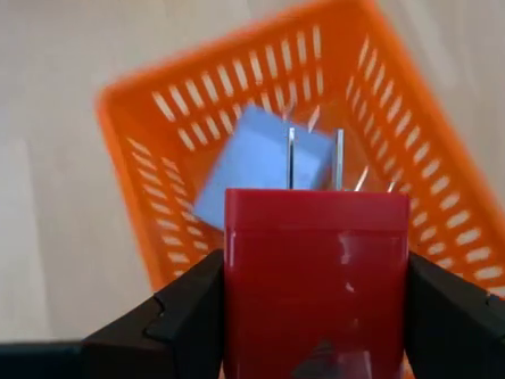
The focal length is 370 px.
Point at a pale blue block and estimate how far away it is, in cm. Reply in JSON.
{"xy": [251, 161], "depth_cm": 15.4}
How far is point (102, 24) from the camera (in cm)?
21.5
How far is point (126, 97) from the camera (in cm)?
13.9
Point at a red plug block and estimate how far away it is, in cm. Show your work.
Pixel: (317, 242)
Edge pixels: (225, 299), (401, 302)
Apparent span = sqrt((401 - 225)**2 + (302 - 299)**2) = 176 px
Actual span ~ 4.1 cm
Distance from the camera = focal length * actual span / apparent span = 370 * 4.1 / 176 = 8.6 cm
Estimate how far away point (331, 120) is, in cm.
18.6
